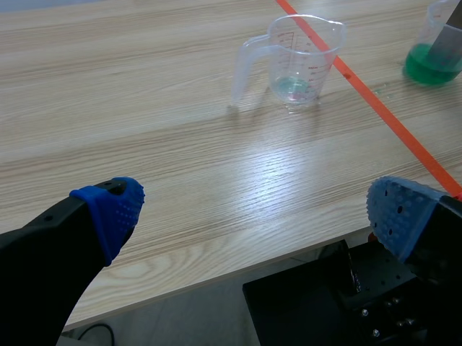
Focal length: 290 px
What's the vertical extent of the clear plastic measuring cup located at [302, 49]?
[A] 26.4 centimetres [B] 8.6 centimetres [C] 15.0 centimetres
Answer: [B]
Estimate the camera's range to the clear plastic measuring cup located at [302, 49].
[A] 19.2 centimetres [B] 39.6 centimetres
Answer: [B]
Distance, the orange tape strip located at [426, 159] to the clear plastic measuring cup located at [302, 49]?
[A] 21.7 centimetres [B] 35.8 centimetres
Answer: [A]
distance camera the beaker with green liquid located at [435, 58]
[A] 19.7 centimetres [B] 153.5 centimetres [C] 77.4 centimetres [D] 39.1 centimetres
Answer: [D]
